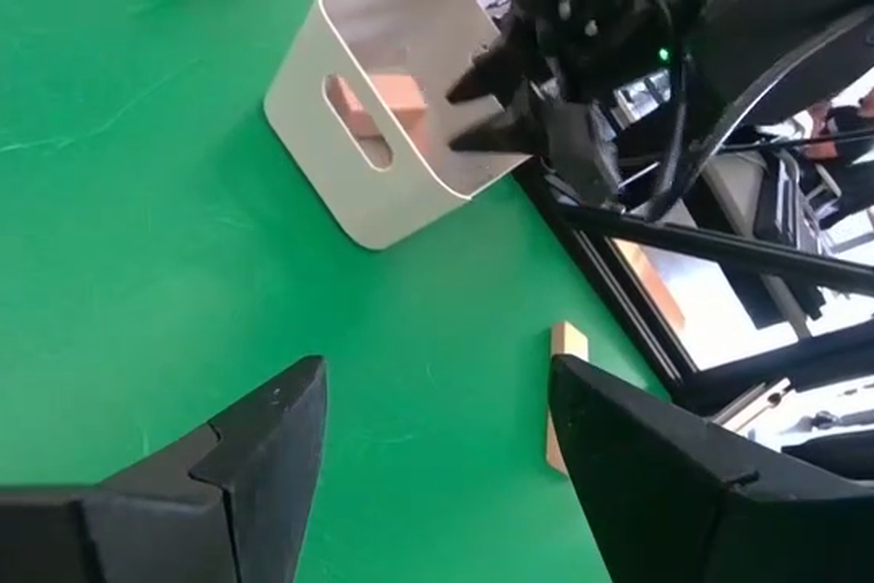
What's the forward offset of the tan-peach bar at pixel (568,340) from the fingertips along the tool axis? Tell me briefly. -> 28.8 cm in the pointing direction.
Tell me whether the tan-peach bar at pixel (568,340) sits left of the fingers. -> no
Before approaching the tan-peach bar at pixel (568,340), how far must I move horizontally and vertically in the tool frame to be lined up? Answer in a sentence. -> You'd move 13.3 cm to the right and 12.2 cm down.
